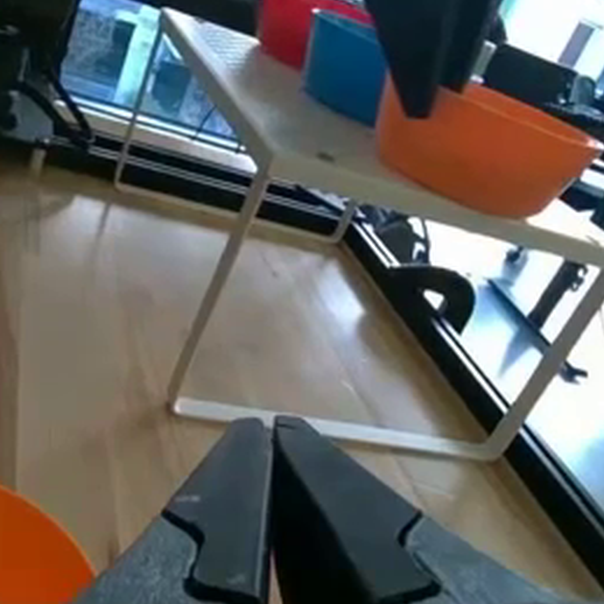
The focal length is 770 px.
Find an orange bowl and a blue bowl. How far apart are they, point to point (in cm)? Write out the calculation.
Orange bowl: pixel (497, 155), depth ≈ 36.8 cm
Blue bowl: pixel (341, 71), depth ≈ 46.8 cm
Offset in the image plane ≈ 9.3 cm
Depth offset = 46.8 − 36.8 = 10.0 cm
Straight-line distance = √(offset in the image plane² + depth offset²) = √(9.3² + 10.0²) = 13.7 cm
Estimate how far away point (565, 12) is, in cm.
349.4
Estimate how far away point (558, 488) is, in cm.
45.6
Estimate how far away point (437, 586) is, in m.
0.062
